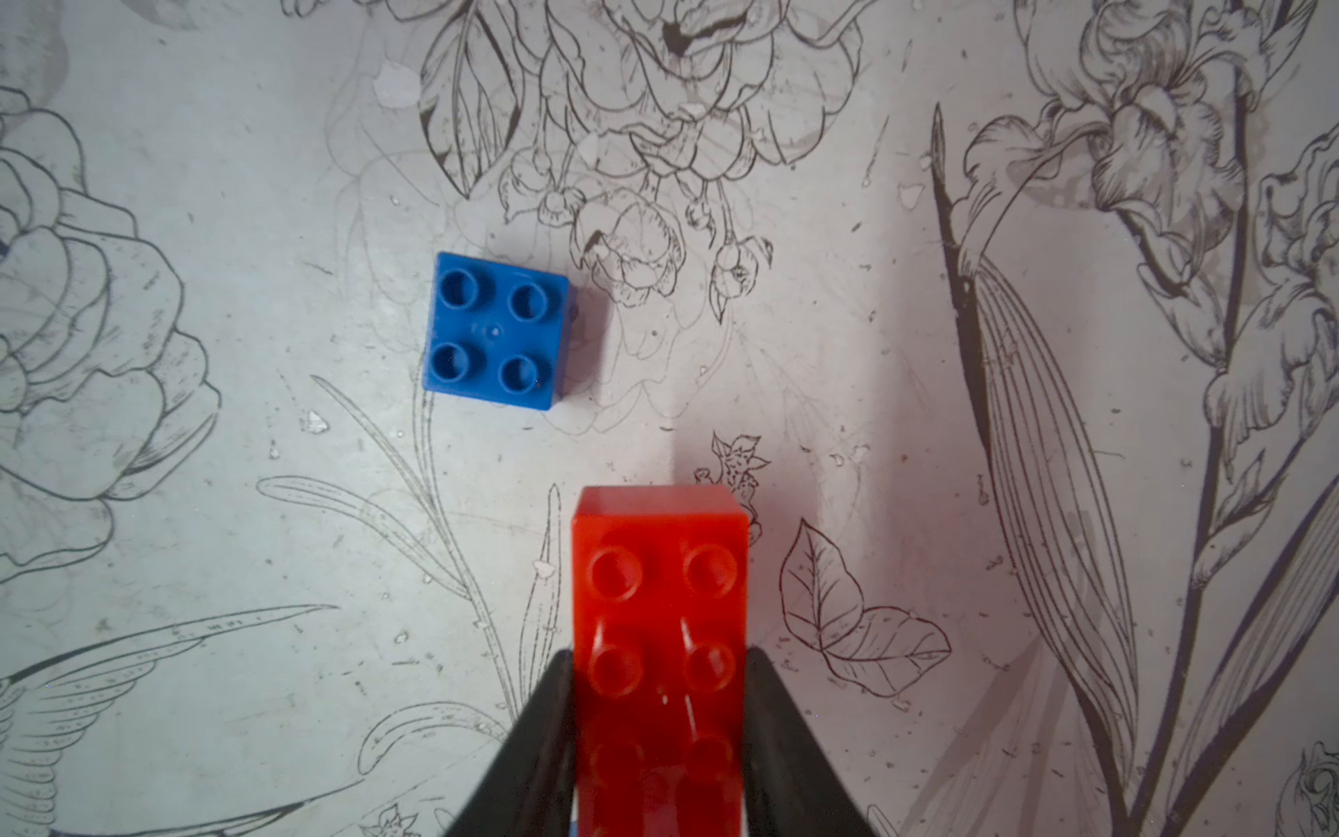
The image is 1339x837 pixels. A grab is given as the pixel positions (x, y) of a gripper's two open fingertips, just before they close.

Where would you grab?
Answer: [[403, 319], [609, 350]]

